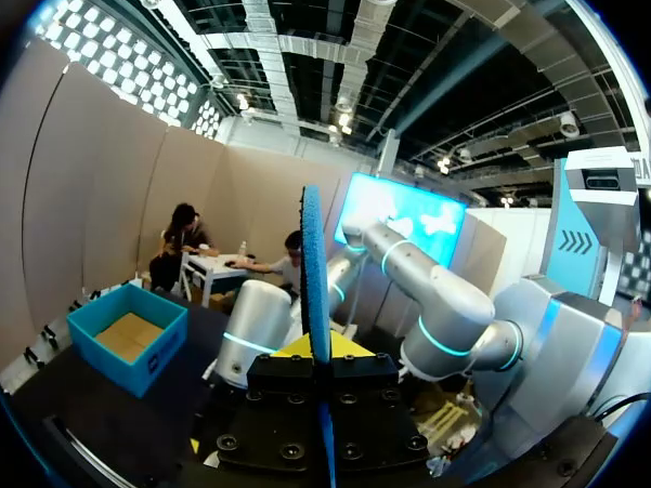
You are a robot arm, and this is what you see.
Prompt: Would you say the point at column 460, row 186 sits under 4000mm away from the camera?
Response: no

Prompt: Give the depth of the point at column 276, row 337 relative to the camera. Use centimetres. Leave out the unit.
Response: 36.8

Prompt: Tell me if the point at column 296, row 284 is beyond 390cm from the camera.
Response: no

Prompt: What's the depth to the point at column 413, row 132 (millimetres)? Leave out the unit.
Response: 5482

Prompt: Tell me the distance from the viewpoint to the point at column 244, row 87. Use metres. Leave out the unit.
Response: 5.169

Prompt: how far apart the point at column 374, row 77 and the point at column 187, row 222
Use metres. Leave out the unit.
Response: 4.951

